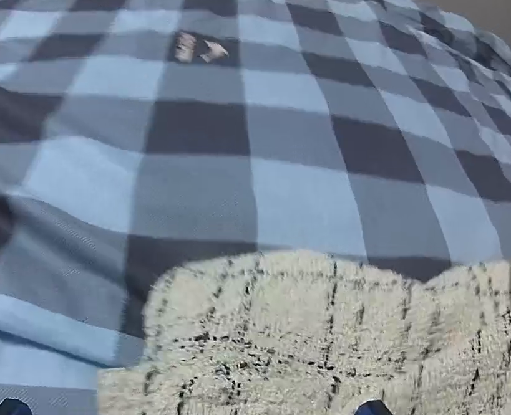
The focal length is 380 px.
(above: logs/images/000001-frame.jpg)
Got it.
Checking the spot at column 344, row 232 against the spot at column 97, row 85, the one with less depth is the spot at column 344, row 232.
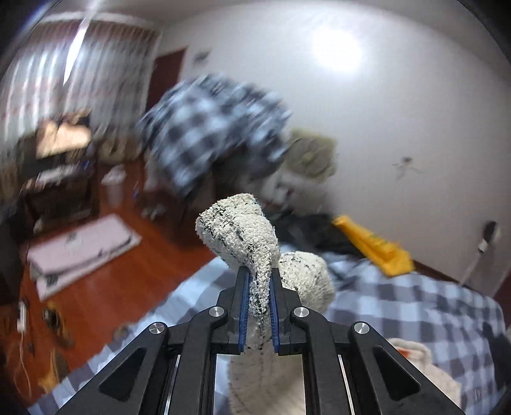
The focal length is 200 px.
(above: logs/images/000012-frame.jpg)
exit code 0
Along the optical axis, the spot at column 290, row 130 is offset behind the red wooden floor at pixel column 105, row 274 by 24.7 inches.
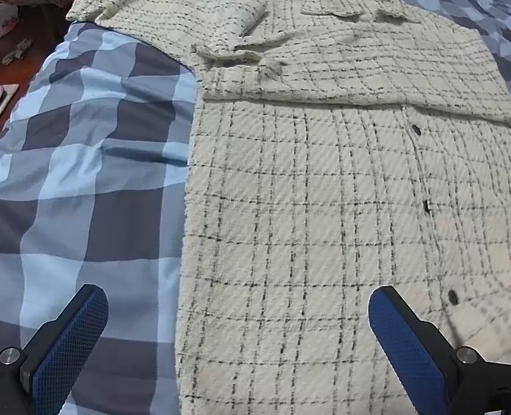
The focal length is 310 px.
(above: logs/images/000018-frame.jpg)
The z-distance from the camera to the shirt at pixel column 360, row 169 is 12.3 inches.
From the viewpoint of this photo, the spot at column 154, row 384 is 8.8 inches away.
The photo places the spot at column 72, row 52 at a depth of 17.1 inches.
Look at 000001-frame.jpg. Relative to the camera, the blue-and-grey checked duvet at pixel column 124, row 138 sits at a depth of 10.9 inches.
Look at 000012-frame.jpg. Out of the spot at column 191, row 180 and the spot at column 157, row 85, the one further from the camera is the spot at column 157, row 85.
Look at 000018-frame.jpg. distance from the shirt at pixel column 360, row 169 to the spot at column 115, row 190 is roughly 10.2 inches
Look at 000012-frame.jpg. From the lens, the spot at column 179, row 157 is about 37.7 inches away.
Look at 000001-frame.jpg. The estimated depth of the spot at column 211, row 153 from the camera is 11.2 inches.
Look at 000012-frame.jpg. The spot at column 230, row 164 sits 46.9 inches from the camera.
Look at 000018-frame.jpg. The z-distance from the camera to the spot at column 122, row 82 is 15.0 inches.
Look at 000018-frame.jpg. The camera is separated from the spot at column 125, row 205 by 11.9 inches.
